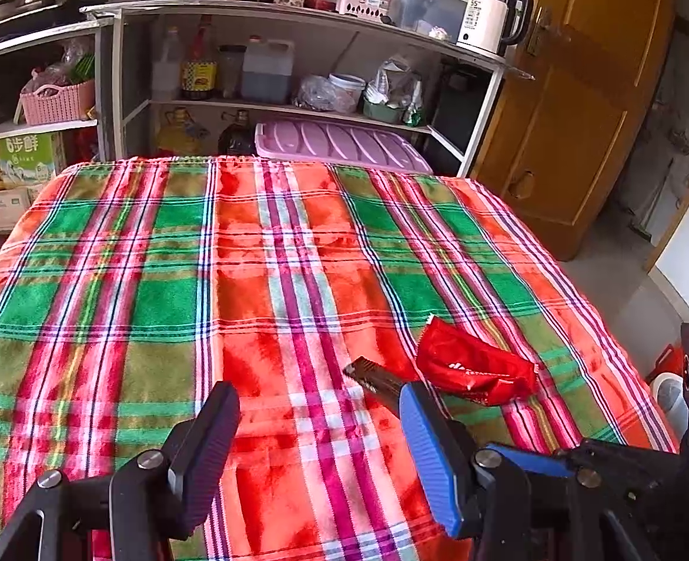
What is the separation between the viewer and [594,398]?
9.43 inches

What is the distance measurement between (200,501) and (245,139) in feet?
4.038

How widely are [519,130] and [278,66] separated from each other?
84.2 centimetres

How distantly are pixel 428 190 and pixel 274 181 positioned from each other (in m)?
0.195

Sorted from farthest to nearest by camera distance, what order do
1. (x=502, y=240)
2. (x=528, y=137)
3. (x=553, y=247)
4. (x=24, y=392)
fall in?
(x=553, y=247) → (x=528, y=137) → (x=502, y=240) → (x=24, y=392)

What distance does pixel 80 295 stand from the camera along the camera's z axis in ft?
0.661

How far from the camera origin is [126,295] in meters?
0.214

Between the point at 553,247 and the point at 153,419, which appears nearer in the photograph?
the point at 153,419

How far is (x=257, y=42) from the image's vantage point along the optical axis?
932 mm

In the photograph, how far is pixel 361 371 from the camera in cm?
21.0

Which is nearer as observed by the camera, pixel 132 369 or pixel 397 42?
pixel 132 369

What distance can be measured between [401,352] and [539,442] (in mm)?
118

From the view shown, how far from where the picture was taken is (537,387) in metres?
0.237

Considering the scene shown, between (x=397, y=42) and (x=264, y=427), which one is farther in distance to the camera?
(x=397, y=42)

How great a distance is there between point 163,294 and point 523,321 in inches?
11.55

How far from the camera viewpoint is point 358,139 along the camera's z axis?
113.5cm

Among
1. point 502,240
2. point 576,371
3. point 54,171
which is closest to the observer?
point 576,371

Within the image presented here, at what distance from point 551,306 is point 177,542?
35.9cm

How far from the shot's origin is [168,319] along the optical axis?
8.27 inches

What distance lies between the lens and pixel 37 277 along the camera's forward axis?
201 millimetres

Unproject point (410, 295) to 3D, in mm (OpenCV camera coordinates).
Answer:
(52, 12, 282)

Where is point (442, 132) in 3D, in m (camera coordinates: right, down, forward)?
(0.362, -0.535, 1.203)

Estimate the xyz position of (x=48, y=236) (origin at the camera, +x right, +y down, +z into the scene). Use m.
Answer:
(-0.254, -0.041, 0.233)
